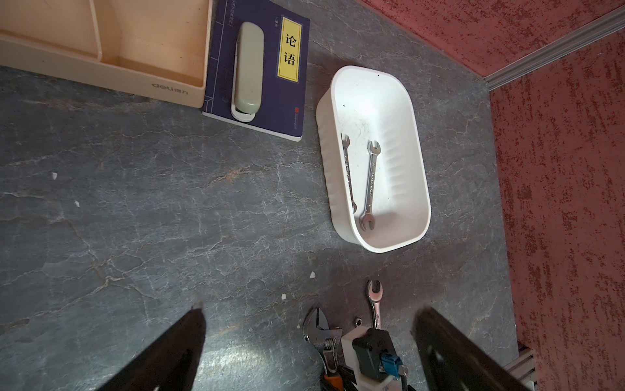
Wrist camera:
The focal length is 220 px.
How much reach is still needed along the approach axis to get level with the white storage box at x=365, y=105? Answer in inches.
14.0 in
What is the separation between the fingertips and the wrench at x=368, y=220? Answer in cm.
28.4 cm
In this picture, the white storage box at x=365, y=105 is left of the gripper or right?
Right
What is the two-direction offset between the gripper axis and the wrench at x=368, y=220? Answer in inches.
3.8 in right, then 4.4 in down
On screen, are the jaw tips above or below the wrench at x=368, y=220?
Below
